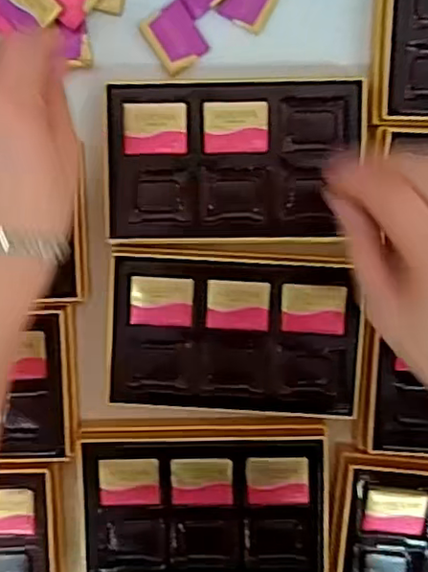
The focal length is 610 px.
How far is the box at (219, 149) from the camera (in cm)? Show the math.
Endpoints: (106, 149), (360, 144)
Physical size ≈ 16.3 cm
Apparent size = √((360 - 106)² + (149 - 144)²) = 254 px
Depth = focal length · physical size / apparent size = 610 · 16.3 / 254 = 39.1 cm
